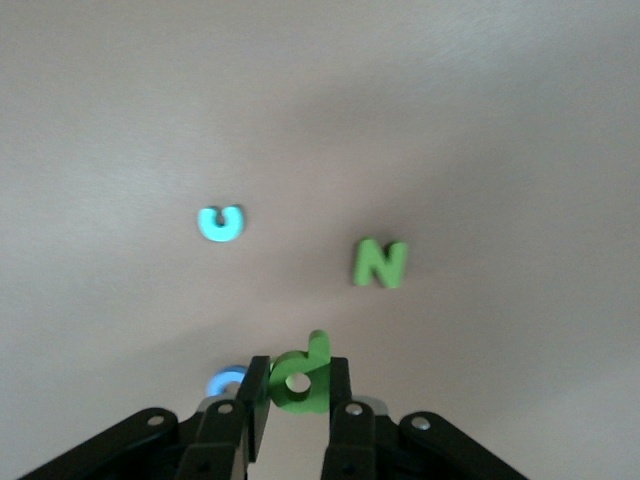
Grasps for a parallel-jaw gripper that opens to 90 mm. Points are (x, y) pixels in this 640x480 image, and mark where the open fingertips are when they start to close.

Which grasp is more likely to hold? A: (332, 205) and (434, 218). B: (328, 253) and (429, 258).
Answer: B

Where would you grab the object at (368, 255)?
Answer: [[339, 259], [416, 266]]

